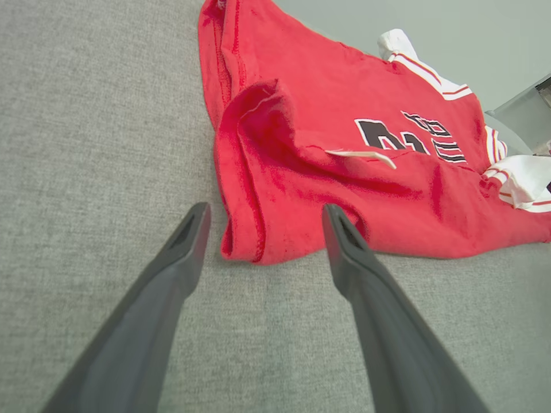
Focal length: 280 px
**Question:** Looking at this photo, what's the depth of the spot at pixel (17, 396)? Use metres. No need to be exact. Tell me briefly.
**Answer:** I'd say 0.08 m.

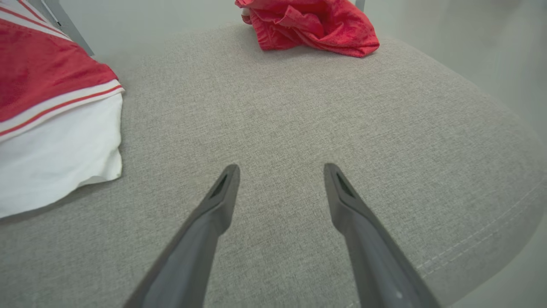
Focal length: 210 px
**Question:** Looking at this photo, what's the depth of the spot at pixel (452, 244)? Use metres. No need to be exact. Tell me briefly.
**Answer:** I'd say 0.13 m.

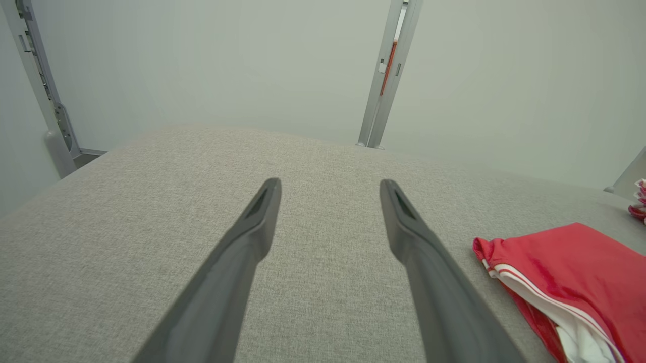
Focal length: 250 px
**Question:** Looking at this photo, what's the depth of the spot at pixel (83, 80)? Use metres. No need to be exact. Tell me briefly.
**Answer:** I'd say 0.76 m.

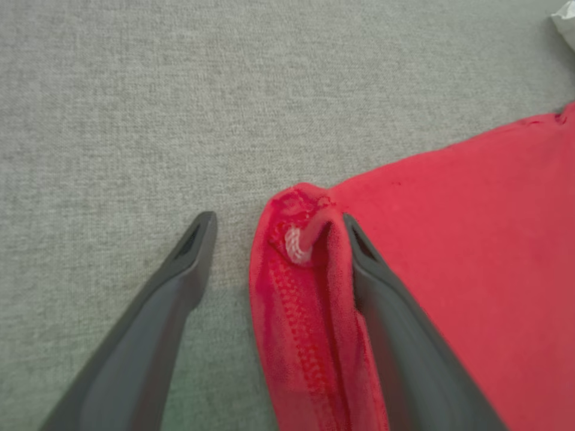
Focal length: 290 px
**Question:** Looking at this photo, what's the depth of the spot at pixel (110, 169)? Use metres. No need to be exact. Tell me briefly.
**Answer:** I'd say 0.10 m.

